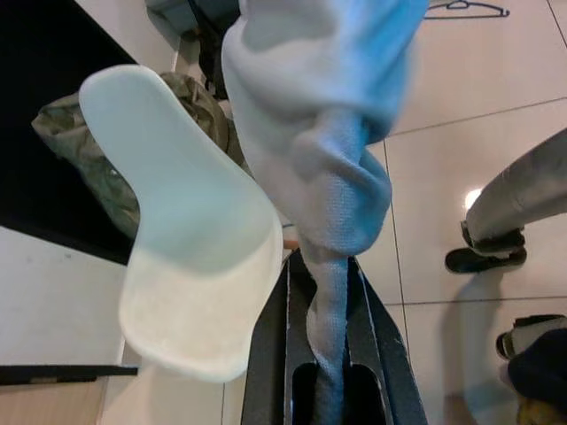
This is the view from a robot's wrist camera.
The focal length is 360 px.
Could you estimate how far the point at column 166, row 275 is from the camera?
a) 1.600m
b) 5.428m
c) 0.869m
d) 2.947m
c) 0.869m

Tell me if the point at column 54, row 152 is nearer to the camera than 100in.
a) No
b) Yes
b) Yes

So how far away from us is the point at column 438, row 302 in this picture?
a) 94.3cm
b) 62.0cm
a) 94.3cm

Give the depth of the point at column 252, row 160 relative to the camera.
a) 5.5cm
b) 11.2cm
b) 11.2cm

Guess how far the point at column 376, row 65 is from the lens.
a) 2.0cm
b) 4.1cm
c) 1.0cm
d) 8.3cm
d) 8.3cm

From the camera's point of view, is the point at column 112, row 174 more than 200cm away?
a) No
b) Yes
a) No

